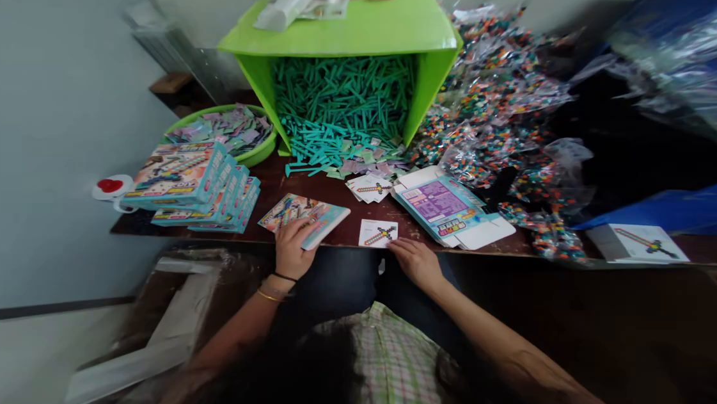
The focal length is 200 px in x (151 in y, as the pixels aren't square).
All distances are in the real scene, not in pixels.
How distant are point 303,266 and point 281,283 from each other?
58 mm

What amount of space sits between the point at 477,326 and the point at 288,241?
0.377m

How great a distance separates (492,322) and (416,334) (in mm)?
133

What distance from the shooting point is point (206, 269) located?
660 millimetres

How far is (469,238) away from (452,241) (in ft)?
0.134

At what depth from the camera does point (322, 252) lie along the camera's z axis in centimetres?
47.9

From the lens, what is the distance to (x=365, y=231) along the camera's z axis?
0.512 metres

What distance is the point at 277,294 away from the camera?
339 mm

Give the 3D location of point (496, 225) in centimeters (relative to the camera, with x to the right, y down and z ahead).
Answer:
(31.3, 7.0, 50.0)

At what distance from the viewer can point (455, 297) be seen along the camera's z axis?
15.49 inches

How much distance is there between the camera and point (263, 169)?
624mm

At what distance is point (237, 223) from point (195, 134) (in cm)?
44.4

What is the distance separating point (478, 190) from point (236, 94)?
1.040 metres

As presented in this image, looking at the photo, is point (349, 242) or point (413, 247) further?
point (349, 242)

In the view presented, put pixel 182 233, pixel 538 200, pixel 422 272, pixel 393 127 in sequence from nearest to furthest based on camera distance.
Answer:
pixel 422 272 → pixel 182 233 → pixel 538 200 → pixel 393 127

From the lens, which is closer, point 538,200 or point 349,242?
point 349,242

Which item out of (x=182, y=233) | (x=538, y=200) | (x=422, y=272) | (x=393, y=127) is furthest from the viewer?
(x=393, y=127)

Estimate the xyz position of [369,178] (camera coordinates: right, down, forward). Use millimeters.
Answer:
(31, -90, 589)

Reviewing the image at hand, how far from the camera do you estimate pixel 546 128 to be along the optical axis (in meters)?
0.621

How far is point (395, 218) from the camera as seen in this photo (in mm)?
536

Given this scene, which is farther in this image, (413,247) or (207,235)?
(207,235)

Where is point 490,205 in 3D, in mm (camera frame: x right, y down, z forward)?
(312, 11, 517)

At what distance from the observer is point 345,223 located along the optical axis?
1.713 ft
